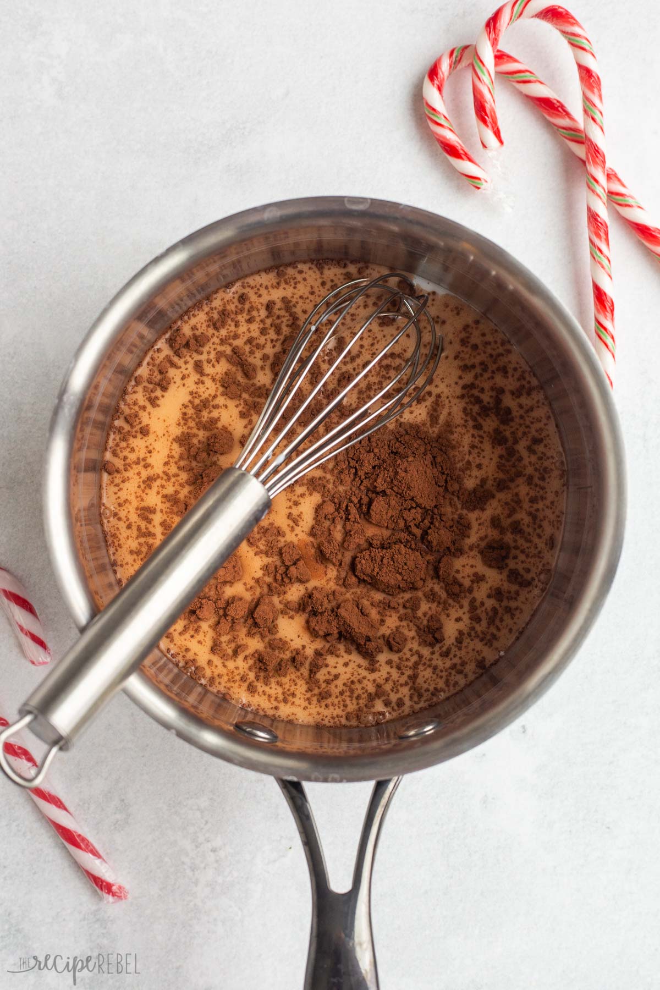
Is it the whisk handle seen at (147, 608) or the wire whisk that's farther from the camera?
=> wire whisk
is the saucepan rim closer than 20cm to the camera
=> no
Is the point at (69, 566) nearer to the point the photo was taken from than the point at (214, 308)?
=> yes
